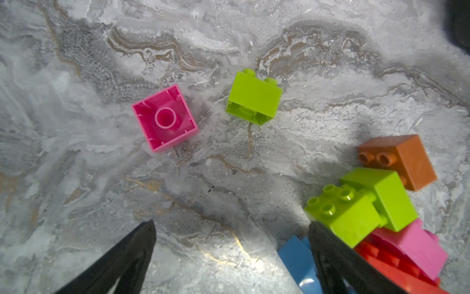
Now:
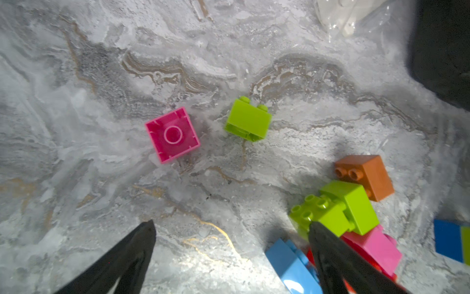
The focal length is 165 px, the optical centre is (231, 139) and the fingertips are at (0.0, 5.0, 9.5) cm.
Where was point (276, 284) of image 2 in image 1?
[290, 287]
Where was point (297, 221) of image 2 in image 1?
[315, 216]
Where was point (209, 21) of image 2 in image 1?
out of view
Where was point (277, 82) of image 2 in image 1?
[287, 54]
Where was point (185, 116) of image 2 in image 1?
[179, 96]
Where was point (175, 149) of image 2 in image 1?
[169, 134]
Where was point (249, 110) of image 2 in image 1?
[255, 84]
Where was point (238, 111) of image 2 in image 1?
[242, 85]
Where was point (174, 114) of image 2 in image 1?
[166, 93]
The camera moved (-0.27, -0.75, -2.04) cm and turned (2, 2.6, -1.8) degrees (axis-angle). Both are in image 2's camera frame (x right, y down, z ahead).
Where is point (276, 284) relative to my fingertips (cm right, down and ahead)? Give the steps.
Match in image 1: (290, 287)
Lens distortion: small
Without the rotation = (290, 287) rotated by (-2, -2.6, 1.8) degrees = (279, 297)
Shift in y = 297 - 284 = 13 px
Pixels from centre = 297 - 139 = 158 px
Depth = (focal length * move down - pixels from centre * move ahead) / shift = (165 * (-0.75) - 158 * (-2.04)) / 13 = (-123.75 - (-322.32)) / 13 = 198.57 / 13 = 15.3 cm
Right of the camera ≈ 4.1 cm
Down from the camera ≈ 12.7 cm
Offset = (right, down, depth) - fingertips = (4.1, 12.7, 15.3) - (0.0, 5.0, 9.5) = (4.1, 7.7, 5.8) cm
Between the fingers? no
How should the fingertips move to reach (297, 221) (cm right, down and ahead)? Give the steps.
Match in image 1: (315, 216)
Lens distortion: small
Without the rotation = (315, 216) rotated by (-2, -2.6, 1.8) degrees = (305, 224)
Shift in x = 305 - 297 = 8 px, too small to triangulate
Depth ≈ 13.8 cm
Right of the camera ≈ 5.6 cm
Down from the camera ≈ 6.5 cm
Offset = (right, down, depth) - fingertips = (5.6, 6.5, 13.8) - (0.0, 5.0, 9.5) = (5.6, 1.5, 4.3) cm
Between the fingers? no
